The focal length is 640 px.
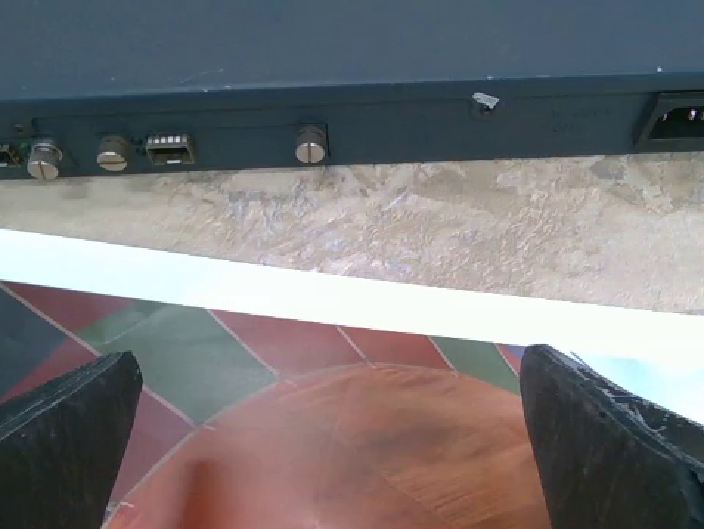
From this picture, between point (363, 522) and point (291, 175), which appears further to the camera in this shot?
point (291, 175)

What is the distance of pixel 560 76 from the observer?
198mm

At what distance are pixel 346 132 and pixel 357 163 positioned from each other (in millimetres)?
19

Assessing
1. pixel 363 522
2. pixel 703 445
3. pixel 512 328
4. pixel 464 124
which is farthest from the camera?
pixel 464 124

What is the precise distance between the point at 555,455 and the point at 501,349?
0.07 m

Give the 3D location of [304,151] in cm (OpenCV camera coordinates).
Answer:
(-1.6, -3.9, 21.7)

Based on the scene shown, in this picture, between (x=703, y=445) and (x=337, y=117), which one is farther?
(x=337, y=117)

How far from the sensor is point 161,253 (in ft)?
0.67

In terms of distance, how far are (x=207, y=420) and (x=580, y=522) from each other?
0.11 m

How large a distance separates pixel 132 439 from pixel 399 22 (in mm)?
156

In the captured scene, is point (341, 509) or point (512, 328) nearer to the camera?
point (341, 509)

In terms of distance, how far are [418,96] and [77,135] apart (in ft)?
0.38

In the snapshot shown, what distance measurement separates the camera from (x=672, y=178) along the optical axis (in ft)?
0.75

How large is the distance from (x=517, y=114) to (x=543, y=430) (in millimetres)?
118

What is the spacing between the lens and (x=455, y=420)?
0.18 meters

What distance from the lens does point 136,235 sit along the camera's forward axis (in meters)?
0.23

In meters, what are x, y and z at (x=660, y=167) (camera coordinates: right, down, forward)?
(0.114, -0.036, 0.231)

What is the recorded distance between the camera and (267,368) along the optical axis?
0.631 feet

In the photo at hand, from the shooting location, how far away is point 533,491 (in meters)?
0.17

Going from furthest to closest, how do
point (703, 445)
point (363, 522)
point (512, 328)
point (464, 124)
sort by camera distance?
point (464, 124), point (512, 328), point (363, 522), point (703, 445)

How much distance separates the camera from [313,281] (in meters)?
0.21

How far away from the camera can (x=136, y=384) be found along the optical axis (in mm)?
147

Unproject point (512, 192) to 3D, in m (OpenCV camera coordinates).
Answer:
(0.058, -0.026, 0.228)
